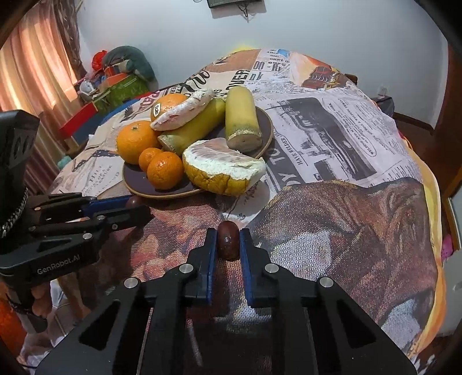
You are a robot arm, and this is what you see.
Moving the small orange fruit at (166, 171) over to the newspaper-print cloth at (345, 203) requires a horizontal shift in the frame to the right.
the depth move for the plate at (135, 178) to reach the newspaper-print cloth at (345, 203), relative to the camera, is closer
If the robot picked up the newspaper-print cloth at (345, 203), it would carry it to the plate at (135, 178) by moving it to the left in the frame.
